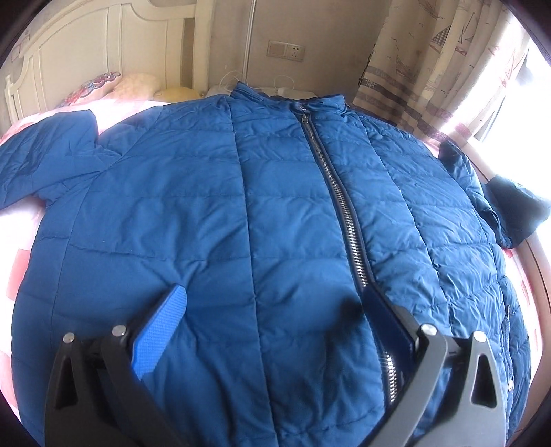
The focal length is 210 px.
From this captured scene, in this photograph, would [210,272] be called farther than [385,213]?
No

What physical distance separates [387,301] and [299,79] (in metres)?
1.071

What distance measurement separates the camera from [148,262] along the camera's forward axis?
10.7 centimetres

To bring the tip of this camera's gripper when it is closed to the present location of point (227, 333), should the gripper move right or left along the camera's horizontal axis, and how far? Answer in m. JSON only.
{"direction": "left", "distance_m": 0.023}

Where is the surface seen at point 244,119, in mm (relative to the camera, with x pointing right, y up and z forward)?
(-36, 129, 234)

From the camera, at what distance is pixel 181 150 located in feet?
0.586

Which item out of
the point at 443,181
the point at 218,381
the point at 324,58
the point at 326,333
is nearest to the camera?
the point at 218,381

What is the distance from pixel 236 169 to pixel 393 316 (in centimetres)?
15.2

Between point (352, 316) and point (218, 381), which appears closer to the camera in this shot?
point (218, 381)

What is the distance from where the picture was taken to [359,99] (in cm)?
65.4

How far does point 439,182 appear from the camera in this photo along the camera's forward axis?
20.8cm

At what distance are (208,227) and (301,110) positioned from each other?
0.738 feet

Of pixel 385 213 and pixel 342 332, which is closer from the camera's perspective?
pixel 342 332

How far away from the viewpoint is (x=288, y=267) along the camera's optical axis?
119 mm

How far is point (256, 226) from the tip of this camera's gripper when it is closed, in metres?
0.037

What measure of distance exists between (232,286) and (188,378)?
0.055 m

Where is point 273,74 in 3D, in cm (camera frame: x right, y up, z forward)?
(-0.4, 71.6, 81.9)

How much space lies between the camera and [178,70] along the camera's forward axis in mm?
696

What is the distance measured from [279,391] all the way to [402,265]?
0.110 metres

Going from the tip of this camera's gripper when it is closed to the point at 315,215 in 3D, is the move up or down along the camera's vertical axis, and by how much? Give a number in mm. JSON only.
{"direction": "up", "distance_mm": 42}

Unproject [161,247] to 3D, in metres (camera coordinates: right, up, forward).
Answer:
(-0.068, -0.013, 0.115)

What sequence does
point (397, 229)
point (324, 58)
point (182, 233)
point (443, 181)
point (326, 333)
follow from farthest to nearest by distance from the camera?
1. point (324, 58)
2. point (443, 181)
3. point (397, 229)
4. point (182, 233)
5. point (326, 333)

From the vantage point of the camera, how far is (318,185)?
17.1cm

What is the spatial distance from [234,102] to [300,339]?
0.971 ft

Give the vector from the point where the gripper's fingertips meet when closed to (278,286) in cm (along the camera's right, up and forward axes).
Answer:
(0.2, 0.2, -2.0)

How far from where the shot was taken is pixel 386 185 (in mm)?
184

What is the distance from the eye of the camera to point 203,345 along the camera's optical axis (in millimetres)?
91
